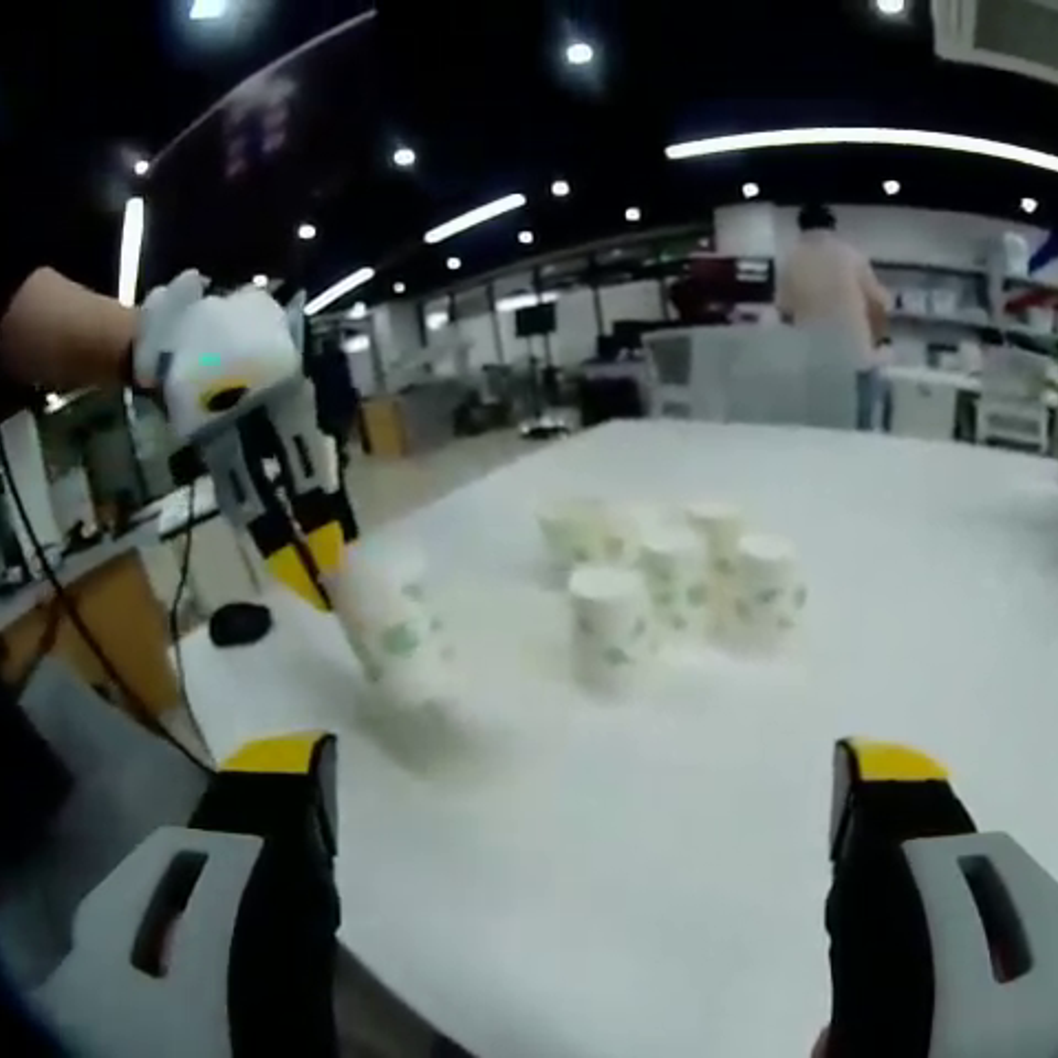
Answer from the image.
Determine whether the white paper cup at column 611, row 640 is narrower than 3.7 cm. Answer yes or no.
no
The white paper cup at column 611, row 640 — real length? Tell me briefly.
around 9.1 cm
